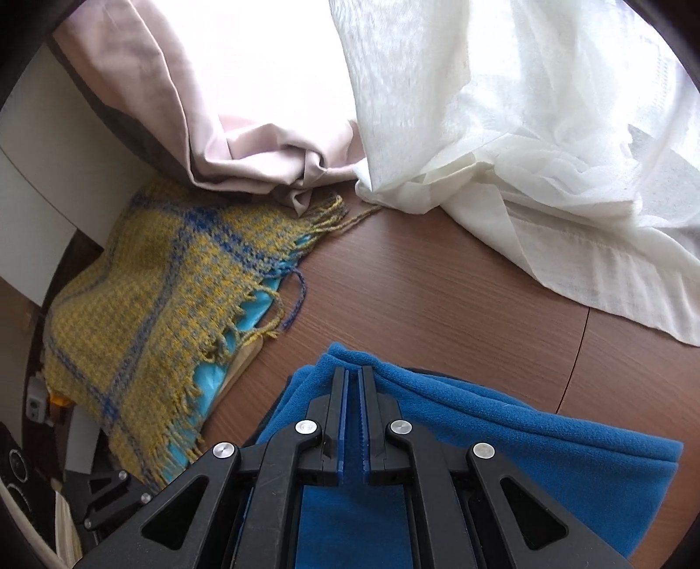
**Any idea how far the spot at pixel (x=419, y=331) is from the sheer white curtain at (x=525, y=145)?
1) 208 mm 2) 872 mm 3) 540 mm 4) 335 mm**
1

**Any idea how far the pink curtain at (x=228, y=114) is from the spot at pixel (x=421, y=437)?
1) 399 mm 2) 860 mm**
1

**Any idea how far the spot at pixel (x=442, y=189) is from the spot at pixel (x=210, y=446)?
1) 217 mm 2) 401 mm**
2

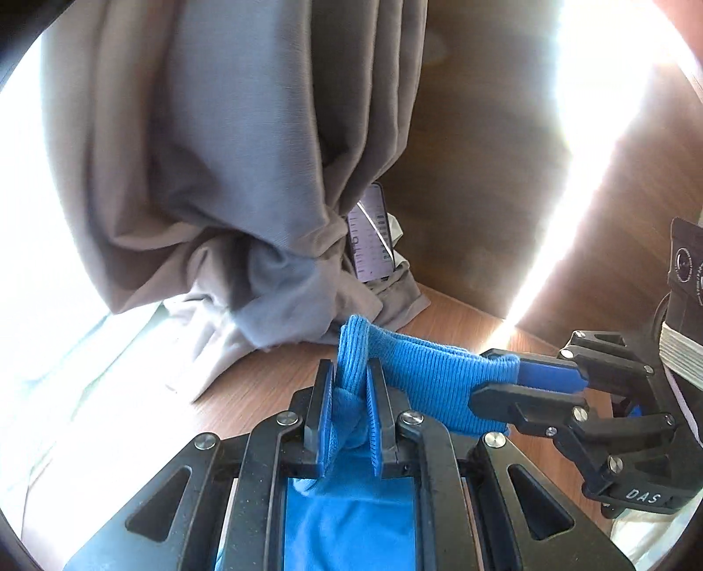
**Any idea how far the wooden table at (x=264, y=378) is from the blue pants at (x=422, y=374)?
1) 209 mm 2) 55 mm 3) 28 mm 4) 108 mm**
1

**Any idea how far the grey curtain at (x=247, y=146) is from the spot at pixel (x=262, y=287)?
1) 132 mm 2) 76 mm**
1

**Any idea how far the spot at pixel (x=135, y=381) is from the spot at pixel (x=533, y=372)?
1) 148 mm 2) 232 mm 3) 364 mm 4) 572 mm**
3

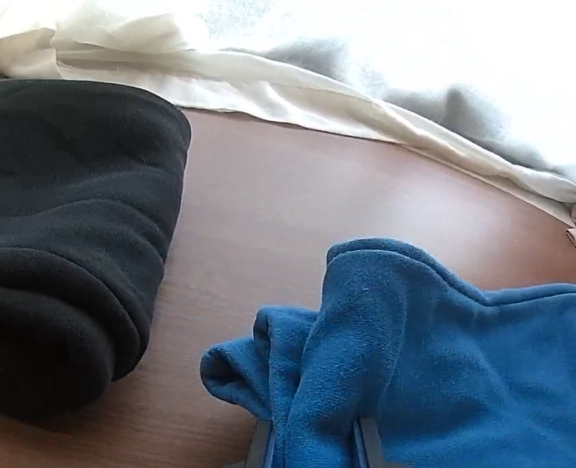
**Any idea how far the spot at pixel (x=233, y=335) is from the brown wood-grain table at (x=293, y=188)?
1) 324 mm 2) 682 mm 3) 154 mm 4) 1434 mm**
3

**Any idea how far the spot at pixel (x=549, y=405) is from the spot at pixel (x=134, y=385)?
1) 197 mm 2) 751 mm 3) 101 mm 4) 385 mm**
1

**Any idea how far the spot at pixel (x=67, y=111) is from the spot at pixel (x=47, y=445)?
1) 176 mm 2) 254 mm**
1

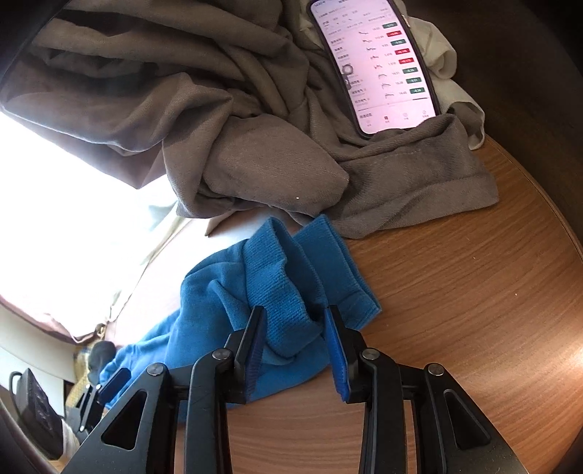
**Any idea how far the round wood-grain desk at (x=474, y=292) is from the spot at pixel (x=143, y=233)?
1) 682 mm 2) 484 mm**
1

**Any idea how far the spot at pixel (x=458, y=284) is from the lit phone at (x=375, y=69)?
1) 76 mm 2) 347 mm 3) 162 mm**
3

**Any idea how far the spot at pixel (x=144, y=241) is from the spot at pixel (x=470, y=254)?
1) 889 mm 2) 616 mm 3) 1283 mm**
2

